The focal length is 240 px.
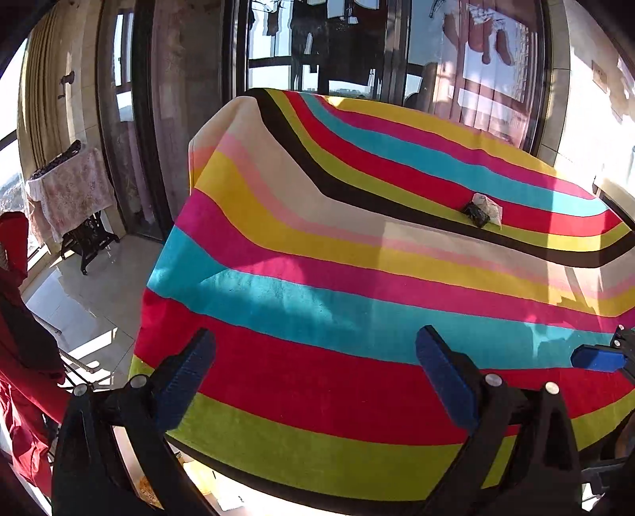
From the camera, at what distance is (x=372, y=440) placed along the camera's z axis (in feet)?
0.42

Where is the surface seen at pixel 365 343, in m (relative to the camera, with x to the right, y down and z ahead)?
(0.040, 0.068, 0.191)

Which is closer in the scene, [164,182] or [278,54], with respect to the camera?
[278,54]

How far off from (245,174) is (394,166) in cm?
30.0

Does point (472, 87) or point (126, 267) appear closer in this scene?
point (472, 87)

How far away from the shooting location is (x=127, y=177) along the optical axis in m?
1.24

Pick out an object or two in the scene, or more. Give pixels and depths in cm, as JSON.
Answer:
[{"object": "striped cloth", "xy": [357, 278], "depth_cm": 25.1}]

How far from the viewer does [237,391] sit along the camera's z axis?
0.15m

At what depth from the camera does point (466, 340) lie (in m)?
0.19

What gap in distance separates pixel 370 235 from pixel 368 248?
31 mm

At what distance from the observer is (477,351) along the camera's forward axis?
18.1cm

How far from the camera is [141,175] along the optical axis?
123.4 cm

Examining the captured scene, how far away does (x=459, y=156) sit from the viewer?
16.59 inches

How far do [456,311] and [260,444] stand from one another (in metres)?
0.22

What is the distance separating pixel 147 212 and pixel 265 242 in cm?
163.7

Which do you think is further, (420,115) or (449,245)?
(420,115)

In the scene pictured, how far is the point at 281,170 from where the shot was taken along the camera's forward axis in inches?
11.59

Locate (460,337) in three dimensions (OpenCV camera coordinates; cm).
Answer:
(13.6, 7.2, 19.5)
